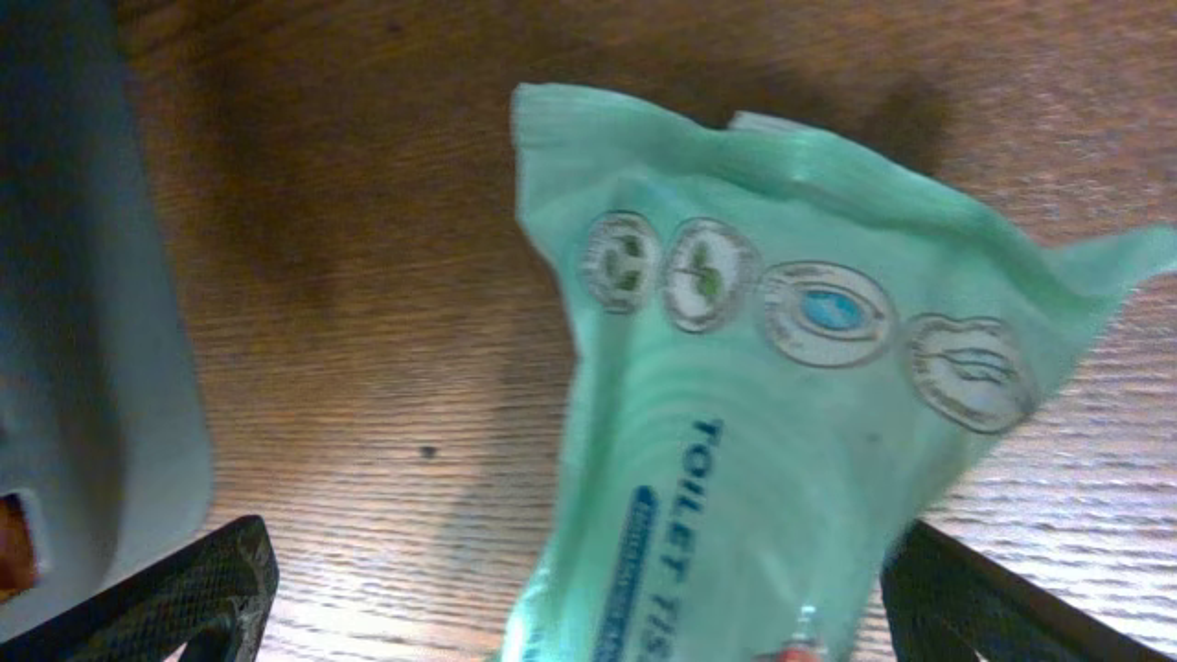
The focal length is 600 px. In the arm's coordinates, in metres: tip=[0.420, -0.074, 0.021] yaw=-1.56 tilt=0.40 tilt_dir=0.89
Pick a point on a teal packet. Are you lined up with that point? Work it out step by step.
Teal packet: pixel (832, 324)
Spot straight below the gripper: (581, 548)
Gap right in the image ≈ 0.033 m
Gap up in the image ≈ 0.040 m
Image right, in the arm's axes = (cos(yaw), sin(yaw)) = (cos(-1.56), sin(-1.56)) = (0.011, -1.000)
Image up, in the arm's axes = (-sin(yaw), cos(yaw)) = (1.000, 0.011)
Move = gap right × image right + gap up × image up = 0.033 × (0.011, -1.000) + 0.040 × (1.000, 0.011) = (0.040, -0.033) m
Goal = tip + move = (0.420, -0.074) + (0.040, -0.033) = (0.460, -0.107) m
Length of the move = √(0.040² + (-0.033)²) = 0.052 m
Lined up (within 0.02 m)? 0.052 ≥ 0.02, so no
